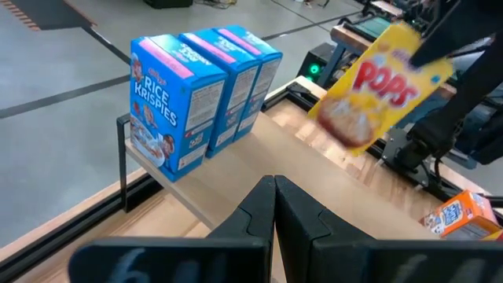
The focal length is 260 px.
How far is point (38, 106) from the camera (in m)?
1.52
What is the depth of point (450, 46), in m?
0.22
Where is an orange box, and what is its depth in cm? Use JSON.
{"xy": [461, 220], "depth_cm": 45.4}
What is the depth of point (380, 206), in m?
0.34
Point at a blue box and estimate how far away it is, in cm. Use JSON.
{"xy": [234, 32], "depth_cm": 27.8}
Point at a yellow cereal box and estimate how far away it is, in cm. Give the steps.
Position in the image: (383, 86)
Endpoints: (354, 64), (405, 114)
Apparent size = sqrt((405 - 354)^2 + (114 - 64)^2) = 71 px
Actual size: about 7.1 cm
Distance = focal length * actual size / apparent size = 260 * 7.1 / 71 = 26.0 cm
